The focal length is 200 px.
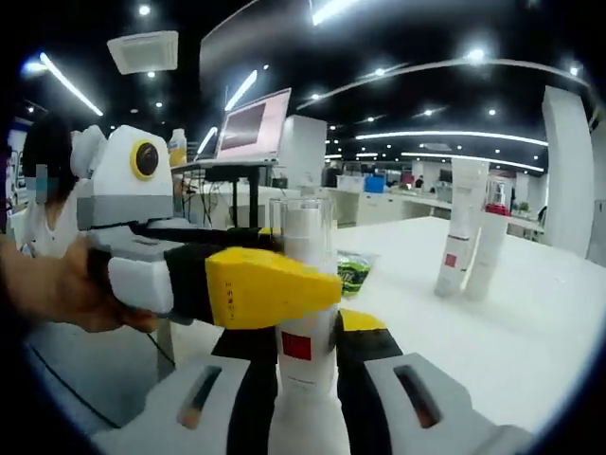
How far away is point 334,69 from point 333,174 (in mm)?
2066

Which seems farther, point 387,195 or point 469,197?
point 387,195

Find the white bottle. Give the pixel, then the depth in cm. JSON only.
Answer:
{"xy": [305, 327], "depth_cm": 8.2}

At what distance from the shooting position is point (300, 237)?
0.086 meters

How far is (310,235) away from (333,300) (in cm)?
2.9

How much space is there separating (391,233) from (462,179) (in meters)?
0.378

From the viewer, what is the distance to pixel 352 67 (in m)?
2.447

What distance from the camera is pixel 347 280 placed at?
0.880 ft

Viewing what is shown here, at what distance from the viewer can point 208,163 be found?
14.91 inches

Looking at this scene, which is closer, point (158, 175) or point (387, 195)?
point (158, 175)

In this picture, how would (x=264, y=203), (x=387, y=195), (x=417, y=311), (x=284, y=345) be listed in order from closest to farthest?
(x=284, y=345) → (x=417, y=311) → (x=264, y=203) → (x=387, y=195)

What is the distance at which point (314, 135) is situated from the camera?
16.251ft

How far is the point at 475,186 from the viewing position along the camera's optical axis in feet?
0.642

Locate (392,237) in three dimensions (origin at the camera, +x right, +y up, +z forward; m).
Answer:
(0.247, -0.039, 0.541)

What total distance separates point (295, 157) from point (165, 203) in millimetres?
4976

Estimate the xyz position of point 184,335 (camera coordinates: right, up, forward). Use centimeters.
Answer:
(-11.7, -10.6, 14.3)

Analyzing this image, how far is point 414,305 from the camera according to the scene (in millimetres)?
214

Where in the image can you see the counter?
[530, 332]

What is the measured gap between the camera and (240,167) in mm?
526
